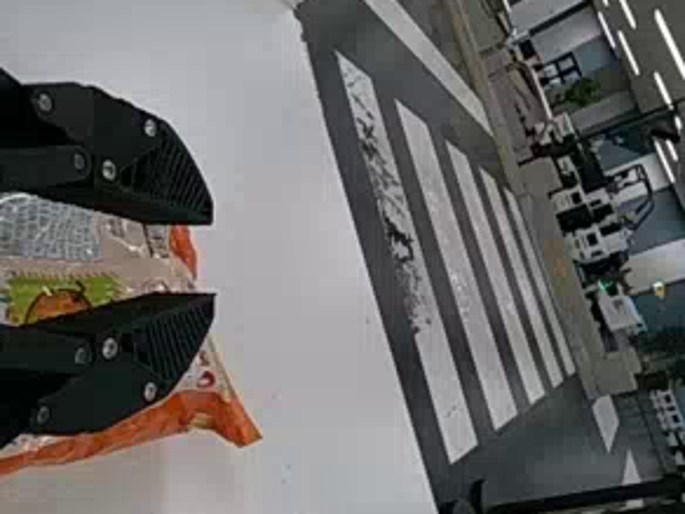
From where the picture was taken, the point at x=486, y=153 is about 5.71 m away.
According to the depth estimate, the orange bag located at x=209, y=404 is 0.28 m from the camera.
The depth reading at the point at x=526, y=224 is 6.36 m.
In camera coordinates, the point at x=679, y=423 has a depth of 11.93 m.
